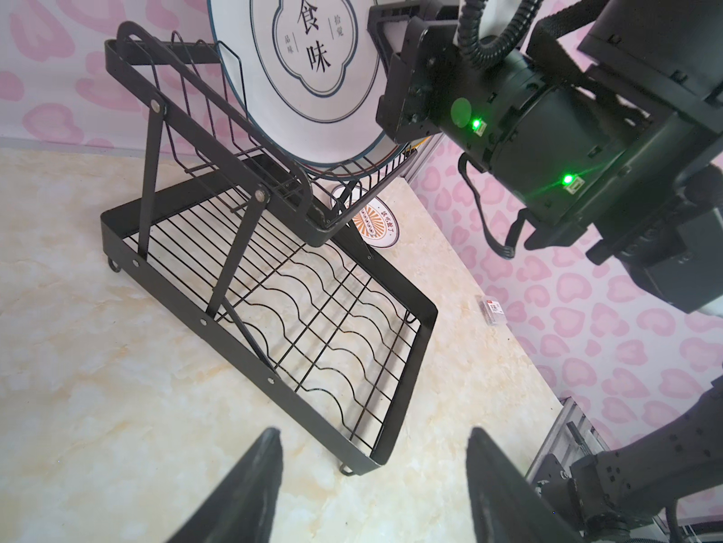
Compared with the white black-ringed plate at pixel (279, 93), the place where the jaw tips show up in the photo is lower.
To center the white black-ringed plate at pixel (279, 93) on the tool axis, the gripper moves 8.9 centimetres left and 10.0 centimetres up.
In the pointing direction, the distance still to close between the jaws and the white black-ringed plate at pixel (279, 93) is 28.7 centimetres.
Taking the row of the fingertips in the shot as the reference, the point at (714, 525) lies below it.
